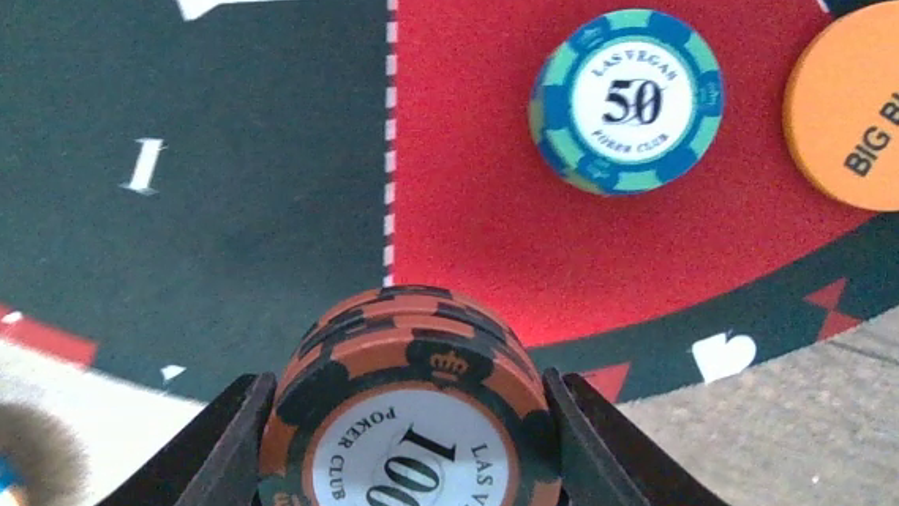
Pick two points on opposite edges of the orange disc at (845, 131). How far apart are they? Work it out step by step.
Actual span: about 4.3 cm
Opposite edges: (845, 18), (845, 201)
Span in the image = 201 - 18 = 183 px
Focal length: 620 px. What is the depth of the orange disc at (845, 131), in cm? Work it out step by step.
Depth = focal length * actual span / span in the image = 620 * 4.3 / 183 = 14.6 cm
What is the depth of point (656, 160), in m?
0.137
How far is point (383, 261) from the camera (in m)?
0.151
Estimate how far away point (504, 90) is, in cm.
14.7
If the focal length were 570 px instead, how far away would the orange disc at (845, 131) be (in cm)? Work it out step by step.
Depth = focal length * actual span / span in the image = 570 * 4.3 / 183 = 13.4 cm
